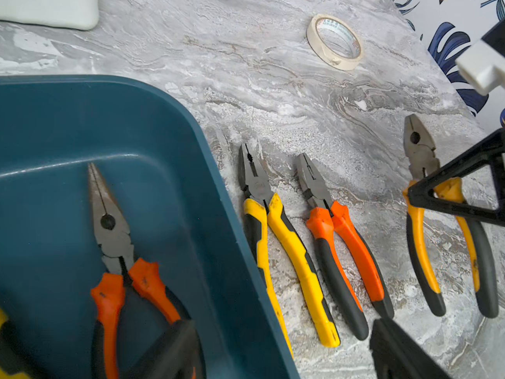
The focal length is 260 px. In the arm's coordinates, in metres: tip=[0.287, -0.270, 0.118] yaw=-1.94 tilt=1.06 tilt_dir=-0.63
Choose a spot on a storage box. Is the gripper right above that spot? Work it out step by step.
Storage box: at (18, 101)
Going straight down, the gripper lands at: (222, 343)
Offset right in the picture ≈ -0.136 m
Offset up in the picture ≈ 0.105 m
Picture right, in the arm's axes = (cos(yaw), sin(yaw)) = (cos(-1.94), sin(-1.94)) = (-0.361, -0.933)
Picture up, in the arm's axes = (-sin(yaw), cos(yaw)) = (0.933, -0.361)
Move = offset right × picture right + offset up × picture up = -0.136 × (-0.361, -0.933) + 0.105 × (0.933, -0.361) = (0.147, 0.089) m
Target = tip + move = (0.287, -0.270) + (0.147, 0.089) = (0.434, -0.181) m
Length of the move = √(0.147² + 0.089²) = 0.172 m
Lined up (within 0.02 m)? 0.172 ≥ 0.02, so no
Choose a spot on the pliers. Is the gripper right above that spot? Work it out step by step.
Pliers: at (357, 246)
Going straight down, the gripper lands at: (222, 343)
Offset right in the picture ≈ 0.114 m
Offset up in the picture ≈ 0.074 m
Picture right, in the arm's axes = (cos(yaw), sin(yaw)) = (cos(-1.94), sin(-1.94)) = (-0.361, -0.933)
Picture up, in the arm's axes = (-sin(yaw), cos(yaw)) = (0.933, -0.361)
Move = offset right × picture right + offset up × picture up = 0.114 × (-0.361, -0.933) + 0.074 × (0.933, -0.361) = (0.028, -0.133) m
Target = tip + move = (0.287, -0.270) + (0.028, -0.133) = (0.315, -0.403) m
Length of the move = √(0.028² + (-0.133)²) = 0.136 m
Lined up (within 0.02 m)? 0.136 ≥ 0.02, so no
